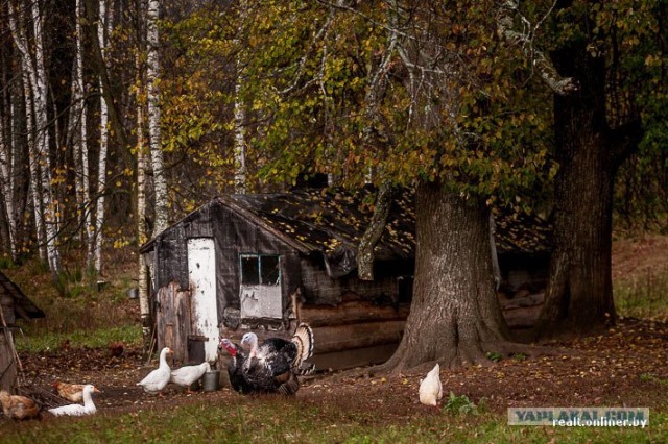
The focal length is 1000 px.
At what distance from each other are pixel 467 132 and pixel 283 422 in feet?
19.7

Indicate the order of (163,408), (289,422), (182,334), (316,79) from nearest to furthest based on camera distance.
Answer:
(289,422), (163,408), (316,79), (182,334)

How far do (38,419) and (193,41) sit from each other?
1115 cm

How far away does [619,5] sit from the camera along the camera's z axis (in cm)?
1561

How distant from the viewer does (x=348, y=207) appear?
20.7 metres

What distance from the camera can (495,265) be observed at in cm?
2005

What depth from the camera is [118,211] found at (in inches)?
1531

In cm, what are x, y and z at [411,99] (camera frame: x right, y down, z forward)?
(122, -193, 1577)

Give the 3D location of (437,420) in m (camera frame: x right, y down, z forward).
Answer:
(1.19, 2.28, 11.47)

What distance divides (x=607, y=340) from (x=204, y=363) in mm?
7593

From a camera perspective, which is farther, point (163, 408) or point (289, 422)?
point (163, 408)

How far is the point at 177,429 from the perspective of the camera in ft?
36.1

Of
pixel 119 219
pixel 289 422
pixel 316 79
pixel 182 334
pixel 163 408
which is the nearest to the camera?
pixel 289 422

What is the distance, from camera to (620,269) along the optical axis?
35281mm

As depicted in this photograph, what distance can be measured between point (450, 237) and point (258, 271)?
13.3 feet

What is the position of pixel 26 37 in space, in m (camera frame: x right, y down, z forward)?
(-9.12, -5.50, 29.73)

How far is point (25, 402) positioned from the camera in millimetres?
12414

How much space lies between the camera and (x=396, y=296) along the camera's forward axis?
66.7 feet

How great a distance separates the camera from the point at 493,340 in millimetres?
17266

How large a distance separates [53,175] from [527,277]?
19346 mm

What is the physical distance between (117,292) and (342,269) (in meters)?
13.1

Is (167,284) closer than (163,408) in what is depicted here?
No
